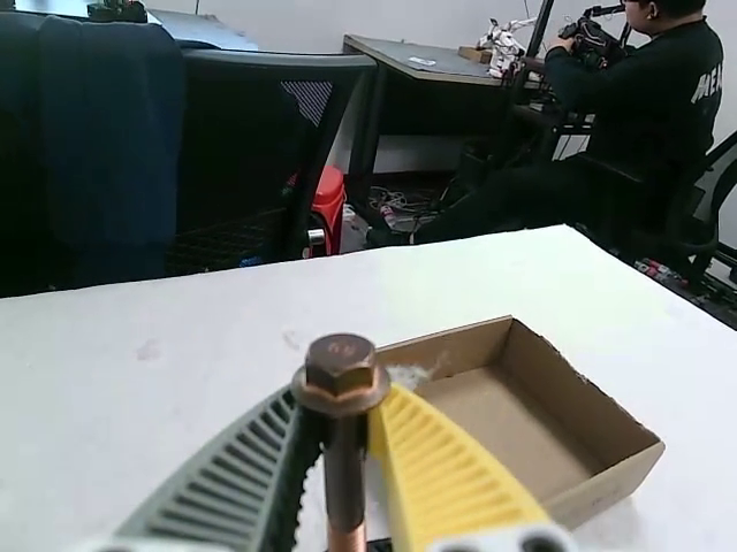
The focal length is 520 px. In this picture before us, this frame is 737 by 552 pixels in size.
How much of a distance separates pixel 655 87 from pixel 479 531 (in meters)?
1.702

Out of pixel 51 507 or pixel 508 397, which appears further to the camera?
pixel 508 397

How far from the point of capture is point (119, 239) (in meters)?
0.631

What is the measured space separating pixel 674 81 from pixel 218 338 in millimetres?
1479

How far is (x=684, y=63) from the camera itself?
1410 mm

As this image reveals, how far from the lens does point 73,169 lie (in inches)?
22.90

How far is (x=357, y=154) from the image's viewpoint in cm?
246.0

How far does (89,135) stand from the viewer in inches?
22.22

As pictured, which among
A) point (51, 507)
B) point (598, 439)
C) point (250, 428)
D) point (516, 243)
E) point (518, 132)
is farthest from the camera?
point (518, 132)

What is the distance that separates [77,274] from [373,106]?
1913mm

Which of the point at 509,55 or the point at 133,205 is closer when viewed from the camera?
the point at 133,205

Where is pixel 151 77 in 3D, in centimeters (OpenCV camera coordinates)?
(-23.2, -21.3, 55.4)

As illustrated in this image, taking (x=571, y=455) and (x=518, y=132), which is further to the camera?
(x=518, y=132)

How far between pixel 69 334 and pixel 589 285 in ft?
2.167

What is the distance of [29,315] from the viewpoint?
1.698 ft

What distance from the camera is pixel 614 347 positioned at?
0.638 m

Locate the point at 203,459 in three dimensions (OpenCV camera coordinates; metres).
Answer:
(-0.030, 0.032, 0.093)

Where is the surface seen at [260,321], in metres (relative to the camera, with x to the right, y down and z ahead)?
(-0.117, 0.046, 0.556)

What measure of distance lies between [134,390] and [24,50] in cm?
37.9

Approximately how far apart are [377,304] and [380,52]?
6.482 feet

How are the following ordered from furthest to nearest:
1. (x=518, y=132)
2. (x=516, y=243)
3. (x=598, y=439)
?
(x=518, y=132) > (x=516, y=243) > (x=598, y=439)

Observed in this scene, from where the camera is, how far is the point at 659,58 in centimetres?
144.3

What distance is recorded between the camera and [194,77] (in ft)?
1.920
